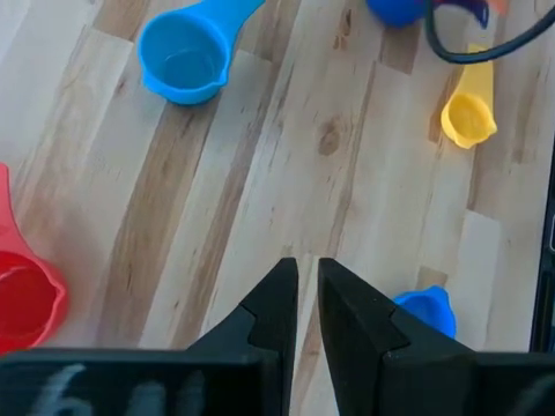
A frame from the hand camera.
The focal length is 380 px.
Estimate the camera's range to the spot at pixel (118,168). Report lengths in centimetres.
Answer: About 31.8 centimetres from the camera.
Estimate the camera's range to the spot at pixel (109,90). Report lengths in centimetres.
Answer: About 32.7 centimetres from the camera.
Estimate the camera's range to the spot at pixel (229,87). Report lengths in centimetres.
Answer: About 35.1 centimetres from the camera.
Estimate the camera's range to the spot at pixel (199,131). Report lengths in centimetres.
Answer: About 33.8 centimetres from the camera.
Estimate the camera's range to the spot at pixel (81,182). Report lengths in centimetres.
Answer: About 31.0 centimetres from the camera.
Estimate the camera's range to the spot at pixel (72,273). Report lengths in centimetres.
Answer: About 29.7 centimetres from the camera.
